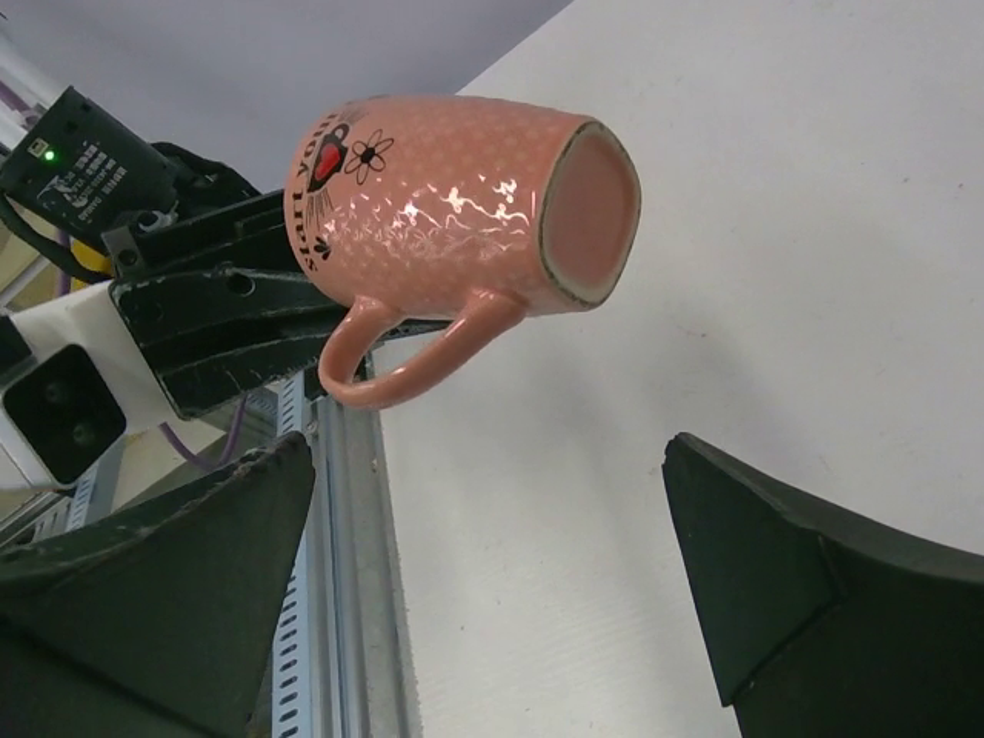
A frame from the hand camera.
> What's the minimum gripper opening that fits around the pink squarish mug?
2.6 inches
> Sanity check: how long is the pink squarish mug really?
3.9 inches
> How far from the camera would you say the pink squarish mug is?
5.4 inches
